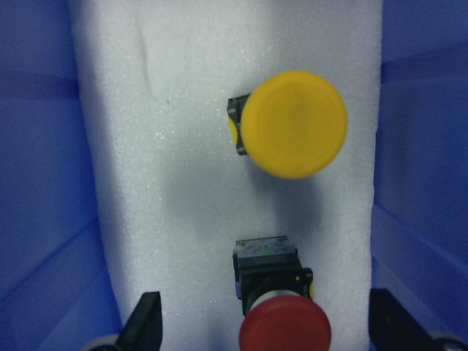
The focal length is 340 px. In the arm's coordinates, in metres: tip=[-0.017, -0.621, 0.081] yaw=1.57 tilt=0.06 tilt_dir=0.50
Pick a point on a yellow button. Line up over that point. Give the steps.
Yellow button: pixel (295, 122)
Where the gripper would land: (262, 298)
Gap right in the picture ≈ 0.009 m
Gap up in the picture ≈ 0.082 m
Picture right, in the arm's axes = (cos(yaw), sin(yaw)) = (cos(1.57), sin(1.57)) = (0.001, 1.000)
Picture up, in the arm's axes = (-sin(yaw), cos(yaw)) = (-1.000, 0.001)
Move = gap right × picture right + gap up × picture up = 0.009 × (0.001, 1.000) + 0.082 × (-1.000, 0.001) = (-0.082, 0.009) m
Target = tip + move = (-0.017, -0.621) + (-0.082, 0.009) = (-0.099, -0.612) m
Distance to move = √((-0.082)² + 0.009²) = 0.082 m
Lined up already (within 0.02 m)? 0.082 ≥ 0.02, so no
